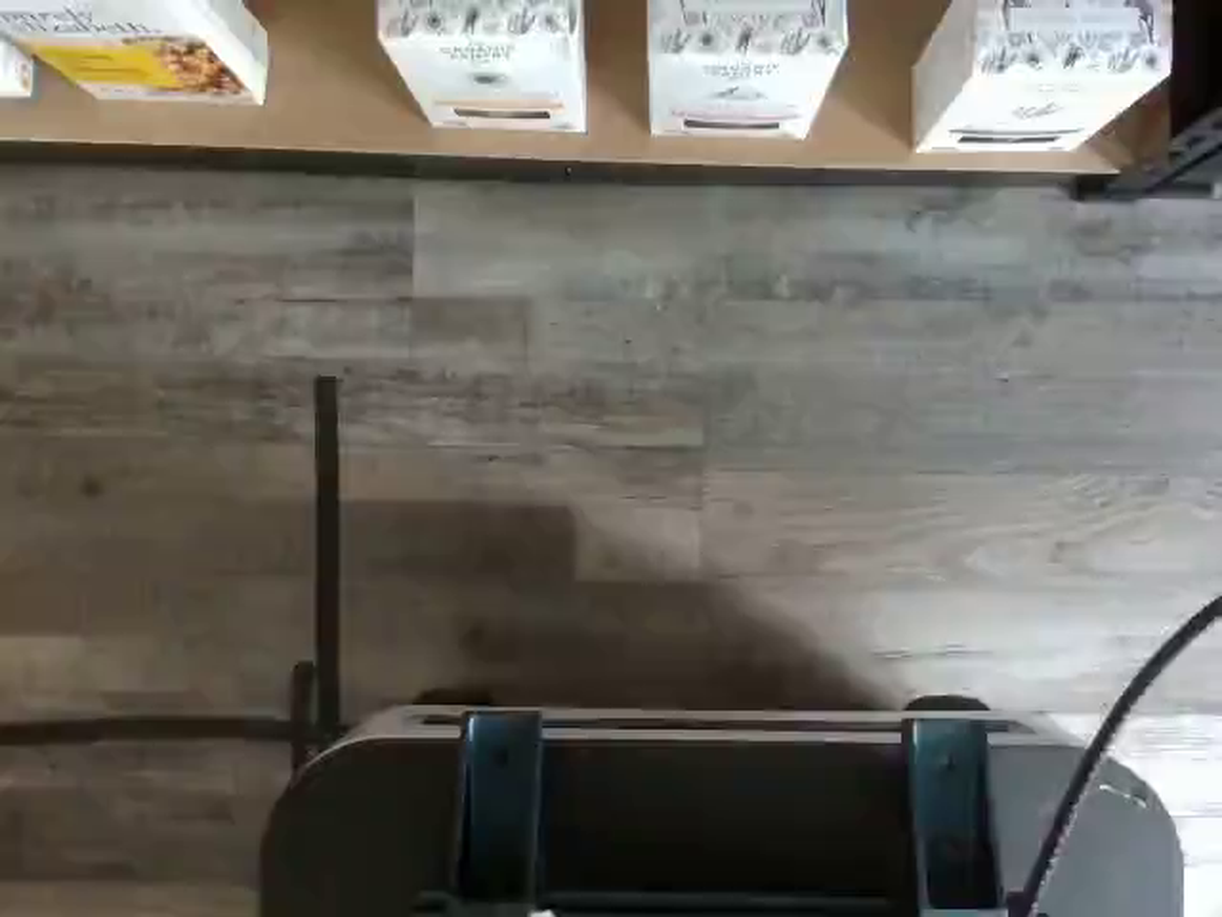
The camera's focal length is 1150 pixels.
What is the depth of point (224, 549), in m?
0.973
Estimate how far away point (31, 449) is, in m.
0.977
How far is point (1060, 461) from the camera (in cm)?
95.3
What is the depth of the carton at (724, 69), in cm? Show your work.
True span ≈ 11.7 cm
Endpoints: (650, 69), (835, 69)
Span in pixels = 835 - 650 = 185 px
Distance = focal length · true span / span in pixels = 1150 · 11.7 / 185 = 72.7 cm
